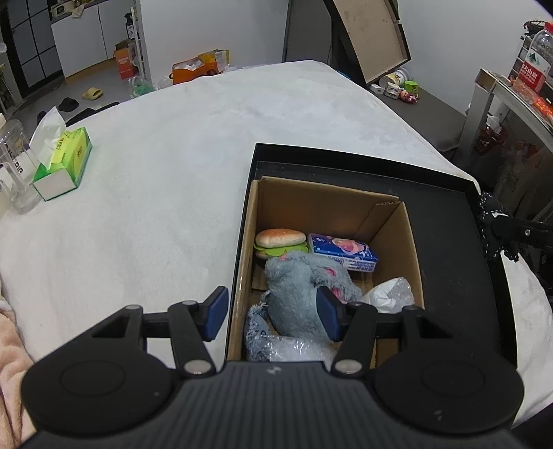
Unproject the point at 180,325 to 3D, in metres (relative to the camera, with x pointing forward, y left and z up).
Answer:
(0.081, 0.032, -0.033)

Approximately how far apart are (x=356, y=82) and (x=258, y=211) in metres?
0.650

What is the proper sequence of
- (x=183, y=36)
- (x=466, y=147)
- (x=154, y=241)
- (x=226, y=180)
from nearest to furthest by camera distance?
1. (x=154, y=241)
2. (x=226, y=180)
3. (x=466, y=147)
4. (x=183, y=36)

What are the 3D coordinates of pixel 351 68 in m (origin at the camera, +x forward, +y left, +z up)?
(0.641, -0.239, 0.489)

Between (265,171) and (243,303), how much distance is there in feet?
0.792

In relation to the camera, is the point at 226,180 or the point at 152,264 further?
the point at 226,180

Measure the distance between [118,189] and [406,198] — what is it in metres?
0.470

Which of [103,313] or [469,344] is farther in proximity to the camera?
[103,313]

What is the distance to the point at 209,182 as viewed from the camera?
37.4cm

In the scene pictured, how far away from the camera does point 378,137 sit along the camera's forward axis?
470mm

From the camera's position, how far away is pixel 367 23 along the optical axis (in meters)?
0.592

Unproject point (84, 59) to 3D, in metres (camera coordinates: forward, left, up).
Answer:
(1.494, 1.754, 1.594)

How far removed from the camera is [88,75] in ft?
5.276

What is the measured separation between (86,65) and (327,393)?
9.250 feet

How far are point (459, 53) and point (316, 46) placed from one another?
0.878 meters

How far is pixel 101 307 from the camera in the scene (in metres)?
0.255

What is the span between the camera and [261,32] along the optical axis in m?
1.276

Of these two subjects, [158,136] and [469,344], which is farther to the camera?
[158,136]

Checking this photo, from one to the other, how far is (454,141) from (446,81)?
0.366 metres

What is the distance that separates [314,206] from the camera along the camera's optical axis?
0.854ft

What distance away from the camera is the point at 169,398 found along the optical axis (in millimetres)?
48

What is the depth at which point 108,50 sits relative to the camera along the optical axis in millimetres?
1576

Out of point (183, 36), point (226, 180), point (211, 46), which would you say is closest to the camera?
point (226, 180)
